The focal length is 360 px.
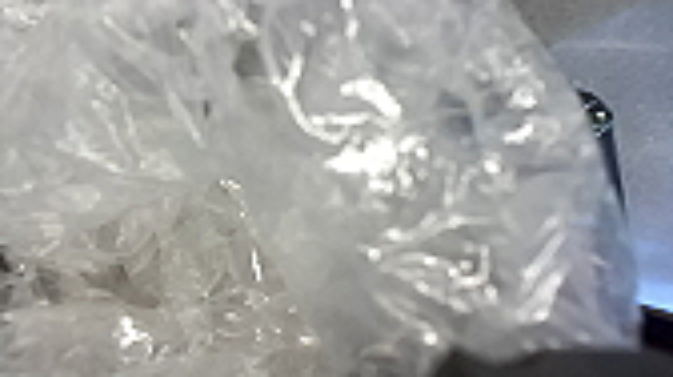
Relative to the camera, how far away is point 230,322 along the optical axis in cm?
16.4

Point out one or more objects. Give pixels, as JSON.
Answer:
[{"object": "bag", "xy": [330, 218]}]

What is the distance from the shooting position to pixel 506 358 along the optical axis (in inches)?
2.73

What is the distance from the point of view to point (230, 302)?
0.17m
